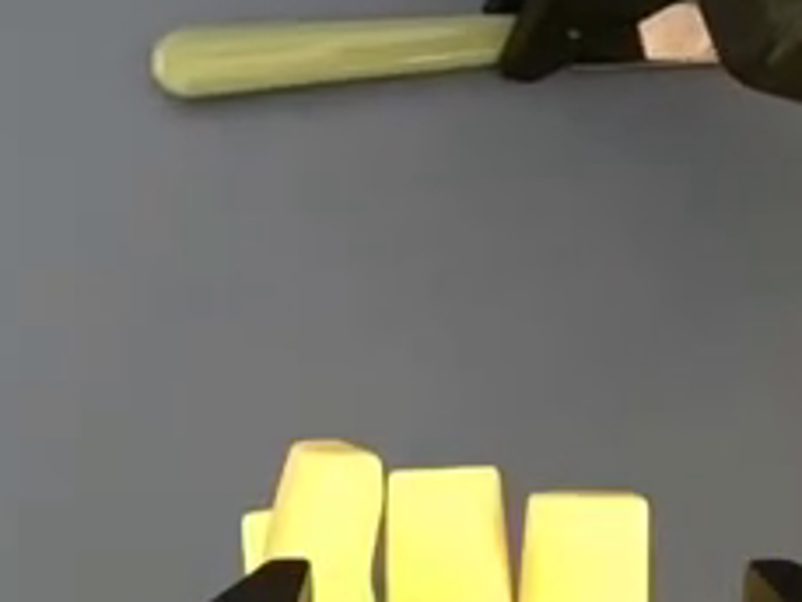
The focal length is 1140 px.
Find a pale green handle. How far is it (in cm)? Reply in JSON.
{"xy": [218, 61], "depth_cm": 28.7}
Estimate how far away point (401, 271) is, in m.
0.280
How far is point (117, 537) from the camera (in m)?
0.251
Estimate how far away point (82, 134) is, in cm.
28.8
